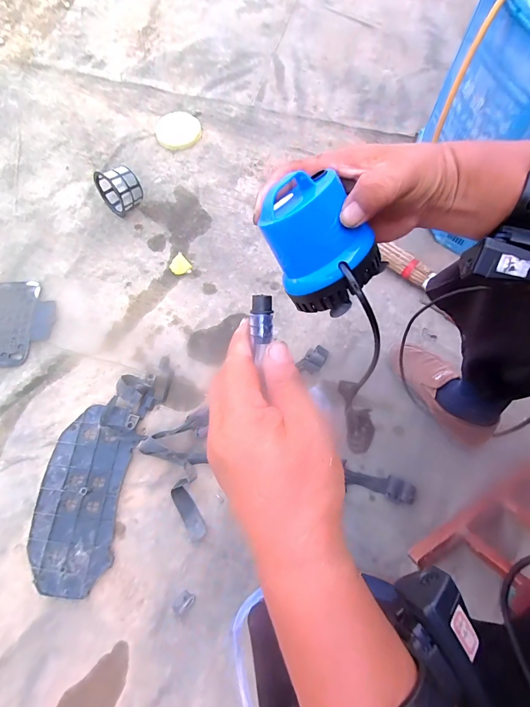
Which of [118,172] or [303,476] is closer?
[303,476]

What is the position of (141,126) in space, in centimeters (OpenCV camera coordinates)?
(-37.4, -68.8, 104.0)

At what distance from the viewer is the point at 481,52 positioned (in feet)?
2.006

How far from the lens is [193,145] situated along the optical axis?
1.020 m

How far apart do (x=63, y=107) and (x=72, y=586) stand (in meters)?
1.292

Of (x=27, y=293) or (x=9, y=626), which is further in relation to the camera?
(x=27, y=293)

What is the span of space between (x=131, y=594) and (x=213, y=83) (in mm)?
1398

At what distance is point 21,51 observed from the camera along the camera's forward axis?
46.19 inches

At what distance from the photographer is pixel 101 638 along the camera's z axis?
613mm

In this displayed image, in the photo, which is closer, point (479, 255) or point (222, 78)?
point (479, 255)

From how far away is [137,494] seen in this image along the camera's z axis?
69.9cm

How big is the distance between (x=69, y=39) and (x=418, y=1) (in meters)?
1.194

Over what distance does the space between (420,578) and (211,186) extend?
996mm

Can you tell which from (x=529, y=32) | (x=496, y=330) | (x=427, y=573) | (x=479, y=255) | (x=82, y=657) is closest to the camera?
(x=427, y=573)

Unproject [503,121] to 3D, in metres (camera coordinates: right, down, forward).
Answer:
(0.425, -0.414, 0.611)

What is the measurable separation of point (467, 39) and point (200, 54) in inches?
34.99

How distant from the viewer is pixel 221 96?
107.0 cm

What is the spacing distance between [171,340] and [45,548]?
469 millimetres

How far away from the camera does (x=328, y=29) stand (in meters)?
1.148

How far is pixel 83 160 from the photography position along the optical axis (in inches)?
39.34

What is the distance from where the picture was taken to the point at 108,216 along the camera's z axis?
36.62 inches

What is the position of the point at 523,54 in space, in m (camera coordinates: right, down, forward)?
(0.415, -0.480, 0.552)

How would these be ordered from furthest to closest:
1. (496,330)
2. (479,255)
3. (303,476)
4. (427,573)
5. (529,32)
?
(529,32) → (496,330) → (479,255) → (427,573) → (303,476)
